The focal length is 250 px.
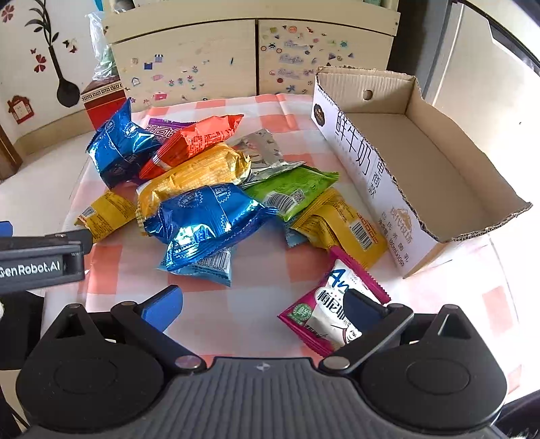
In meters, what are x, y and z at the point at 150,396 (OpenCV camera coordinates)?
(-0.024, 0.036, 0.041)

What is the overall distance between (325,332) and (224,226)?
0.10 m

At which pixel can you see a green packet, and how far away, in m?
(294, 189), 0.226 m

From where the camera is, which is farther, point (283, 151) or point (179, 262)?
point (283, 151)

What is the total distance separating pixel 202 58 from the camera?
362 millimetres

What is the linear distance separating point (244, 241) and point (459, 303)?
23.7 centimetres

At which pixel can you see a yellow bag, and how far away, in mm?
(192,176), 217 mm

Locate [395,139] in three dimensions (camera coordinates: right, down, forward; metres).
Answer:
(0.200, -0.136, 0.324)

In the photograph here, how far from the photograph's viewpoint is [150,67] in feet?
1.17

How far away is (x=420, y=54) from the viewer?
353 mm

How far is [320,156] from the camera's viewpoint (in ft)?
1.01

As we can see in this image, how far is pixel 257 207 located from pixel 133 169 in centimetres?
16.8

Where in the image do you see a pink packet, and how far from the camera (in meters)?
(324, 304), 0.169 meters

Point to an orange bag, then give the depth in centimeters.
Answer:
[196,138], 21.5 centimeters

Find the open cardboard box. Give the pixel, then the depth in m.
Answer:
[435,176], 0.283 m

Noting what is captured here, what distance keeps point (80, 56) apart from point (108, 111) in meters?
0.42

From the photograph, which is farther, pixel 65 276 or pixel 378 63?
pixel 378 63

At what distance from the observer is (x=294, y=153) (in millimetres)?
312

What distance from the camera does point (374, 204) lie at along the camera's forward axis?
23.8cm

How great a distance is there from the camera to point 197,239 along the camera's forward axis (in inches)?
6.29

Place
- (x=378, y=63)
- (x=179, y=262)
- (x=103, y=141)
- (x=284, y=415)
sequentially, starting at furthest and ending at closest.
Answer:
(x=378, y=63), (x=103, y=141), (x=179, y=262), (x=284, y=415)

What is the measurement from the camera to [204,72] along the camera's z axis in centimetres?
38.7
